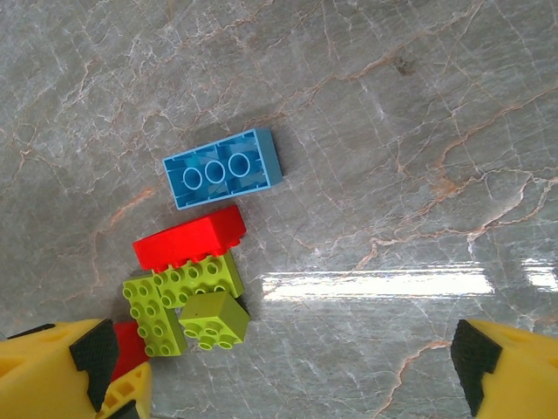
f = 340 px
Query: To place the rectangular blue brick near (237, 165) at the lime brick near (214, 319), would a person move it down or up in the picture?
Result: down
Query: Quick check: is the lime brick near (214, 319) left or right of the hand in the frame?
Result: left
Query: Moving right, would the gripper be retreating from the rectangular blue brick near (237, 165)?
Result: yes
